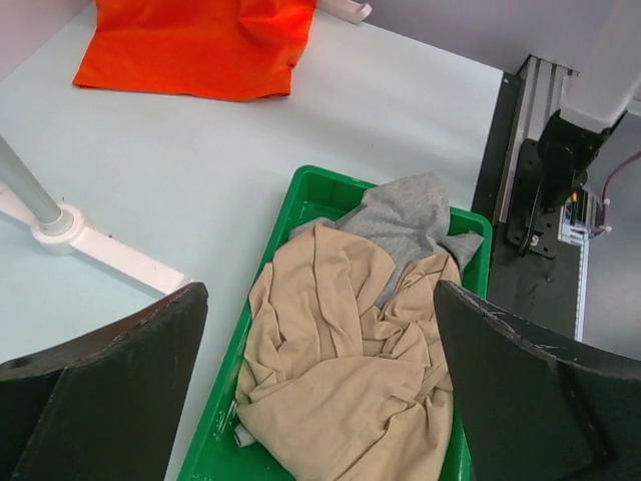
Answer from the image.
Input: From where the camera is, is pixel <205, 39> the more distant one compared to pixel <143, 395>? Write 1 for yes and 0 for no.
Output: 1
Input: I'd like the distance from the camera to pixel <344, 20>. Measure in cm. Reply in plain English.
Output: Around 71 cm.
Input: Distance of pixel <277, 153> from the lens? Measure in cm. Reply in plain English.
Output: 56 cm from the camera.
